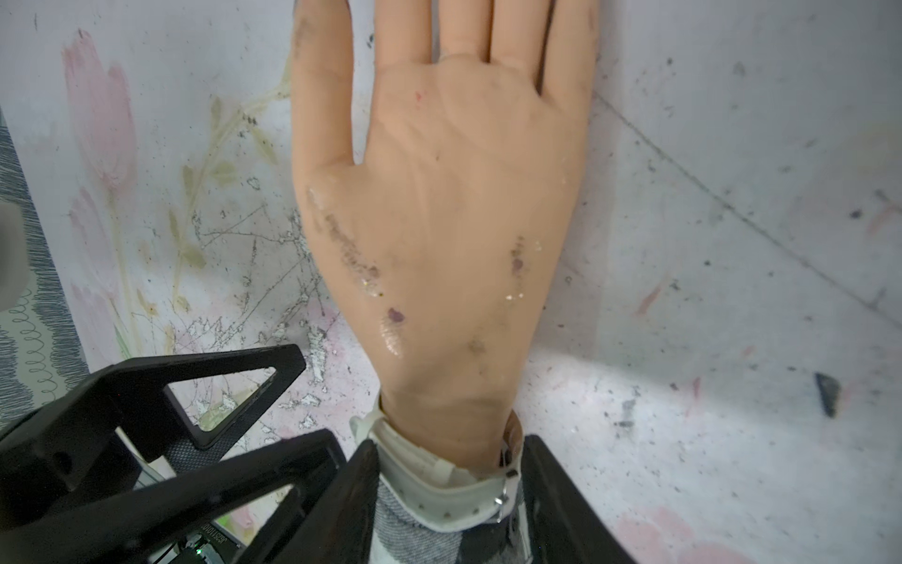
How distant is the white-strapped watch from the gripper fingertips? About 0.4 inches from the white-strapped watch.
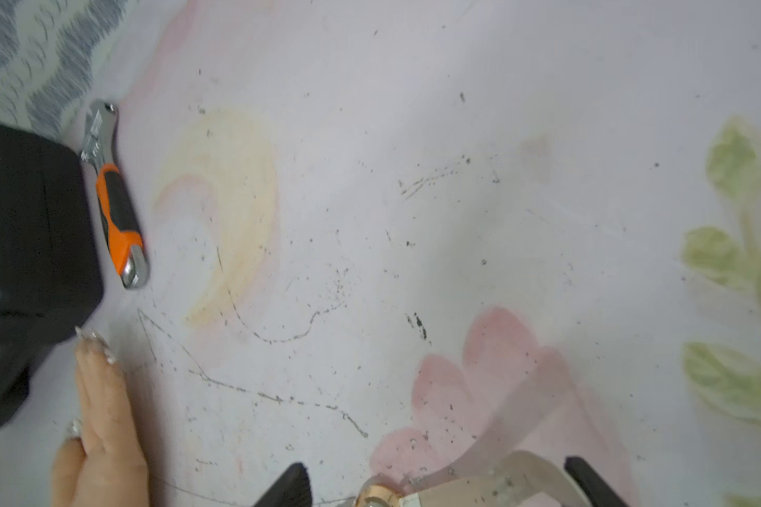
How distant is the black case near (16, 262) from the gripper fingertips? About 14.5 inches from the black case near (16, 262).
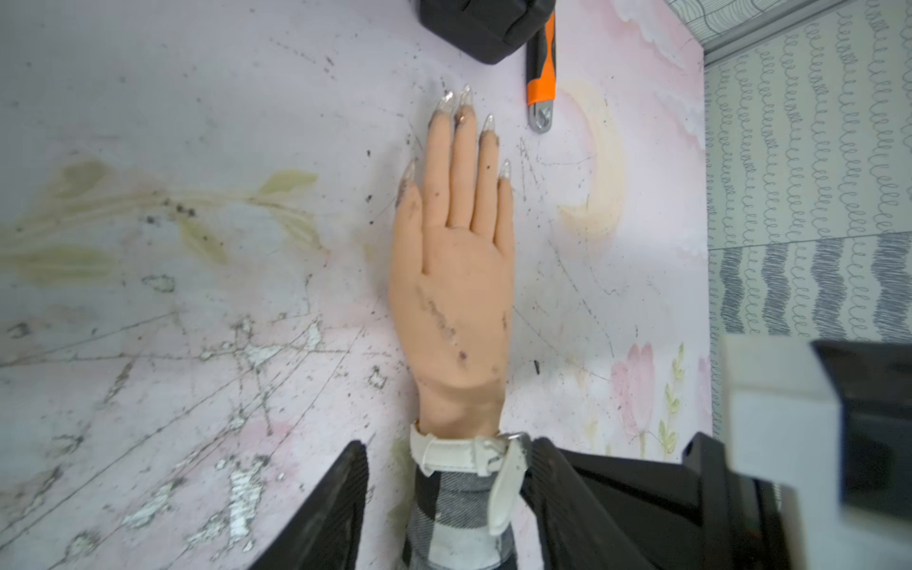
How distant is the white-strapped watch from the gripper fingertips? About 2.7 inches from the white-strapped watch.
